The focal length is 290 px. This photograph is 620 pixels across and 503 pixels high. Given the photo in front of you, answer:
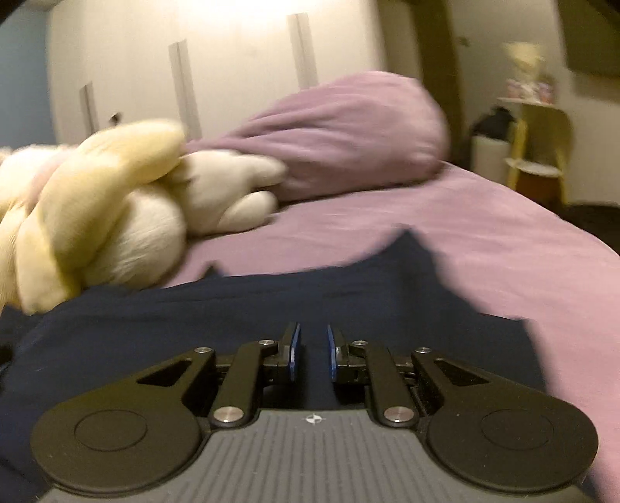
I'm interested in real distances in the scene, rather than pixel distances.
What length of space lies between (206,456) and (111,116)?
2329 mm

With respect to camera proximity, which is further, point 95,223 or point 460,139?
point 460,139

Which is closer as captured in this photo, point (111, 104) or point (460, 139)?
point (111, 104)

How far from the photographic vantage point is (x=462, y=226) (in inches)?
13.13

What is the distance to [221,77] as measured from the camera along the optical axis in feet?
5.020

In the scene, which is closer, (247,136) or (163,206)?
(163,206)

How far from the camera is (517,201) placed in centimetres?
37.7

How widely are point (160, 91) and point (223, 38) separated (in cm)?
55.8

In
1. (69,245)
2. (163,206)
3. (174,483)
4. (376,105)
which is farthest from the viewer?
(376,105)

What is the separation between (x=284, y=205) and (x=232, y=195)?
0.113 m

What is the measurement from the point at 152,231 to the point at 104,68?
7.014ft

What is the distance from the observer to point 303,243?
1.215 feet

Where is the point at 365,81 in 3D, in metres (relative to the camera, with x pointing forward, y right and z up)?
(0.516, 0.110, 0.382)

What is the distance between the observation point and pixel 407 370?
84 mm

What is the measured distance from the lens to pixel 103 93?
1.403 metres

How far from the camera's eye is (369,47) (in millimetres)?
1489

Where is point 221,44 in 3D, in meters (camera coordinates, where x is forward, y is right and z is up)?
(1.410, -0.601, 1.421)

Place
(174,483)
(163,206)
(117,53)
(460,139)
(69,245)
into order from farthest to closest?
(460,139)
(117,53)
(163,206)
(69,245)
(174,483)

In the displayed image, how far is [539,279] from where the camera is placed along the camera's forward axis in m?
0.215

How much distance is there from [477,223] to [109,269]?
477 mm

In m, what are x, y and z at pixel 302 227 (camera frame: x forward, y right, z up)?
(0.418, -0.016, 0.049)

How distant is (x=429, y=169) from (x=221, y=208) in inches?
15.61

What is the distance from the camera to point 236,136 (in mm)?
569
